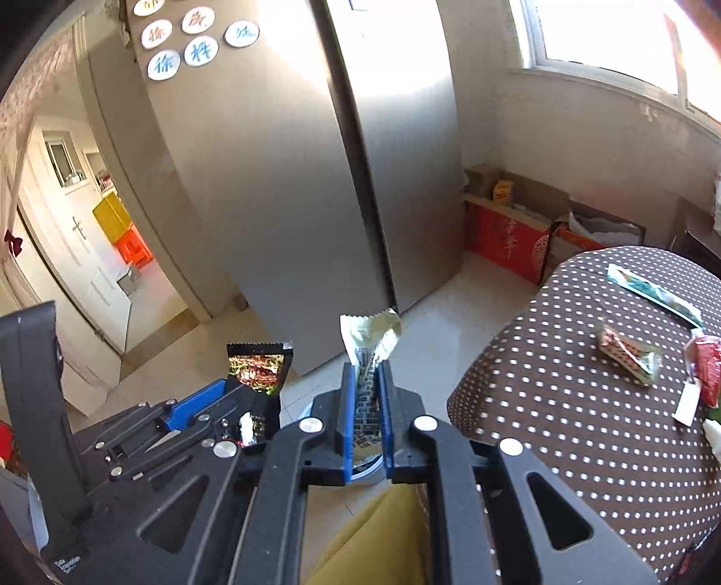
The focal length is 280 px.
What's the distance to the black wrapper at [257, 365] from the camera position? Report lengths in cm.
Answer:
Approx. 19.0 cm.
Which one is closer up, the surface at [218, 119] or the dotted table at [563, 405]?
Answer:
The dotted table at [563, 405].
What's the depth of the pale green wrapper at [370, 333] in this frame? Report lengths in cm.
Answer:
Approx. 13.9 cm.
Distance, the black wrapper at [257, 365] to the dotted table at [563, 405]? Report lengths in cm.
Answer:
Approx. 22.4 cm.
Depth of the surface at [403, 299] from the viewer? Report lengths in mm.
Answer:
Approx. 1125 mm.
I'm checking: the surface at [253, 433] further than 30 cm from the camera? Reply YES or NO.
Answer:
NO.
